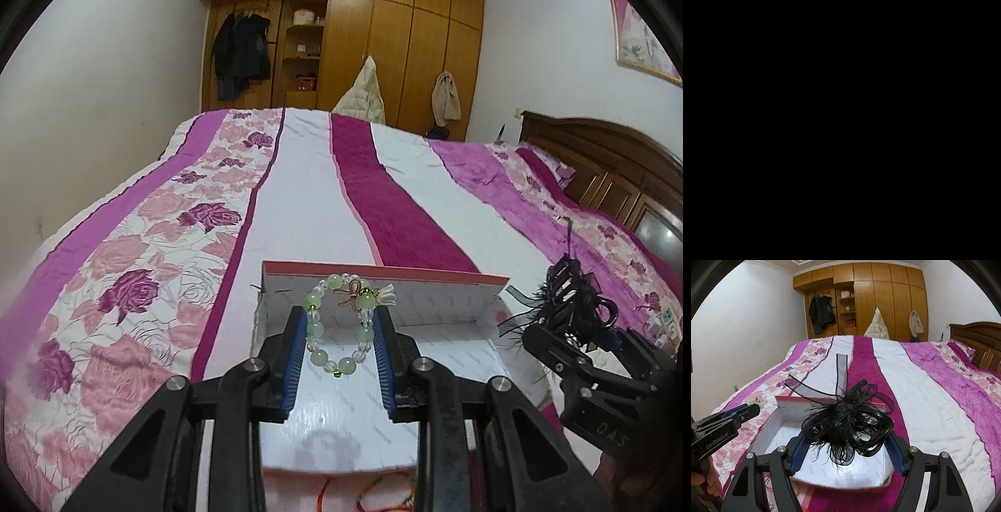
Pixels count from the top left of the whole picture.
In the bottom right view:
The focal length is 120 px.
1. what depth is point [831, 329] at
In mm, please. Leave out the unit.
2834
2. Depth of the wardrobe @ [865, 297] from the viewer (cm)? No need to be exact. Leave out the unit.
194
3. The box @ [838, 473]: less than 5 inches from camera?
No
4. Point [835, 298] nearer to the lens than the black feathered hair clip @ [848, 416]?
No
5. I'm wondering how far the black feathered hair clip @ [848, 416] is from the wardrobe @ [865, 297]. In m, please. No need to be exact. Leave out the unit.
2.64
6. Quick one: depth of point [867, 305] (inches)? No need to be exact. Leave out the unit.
80
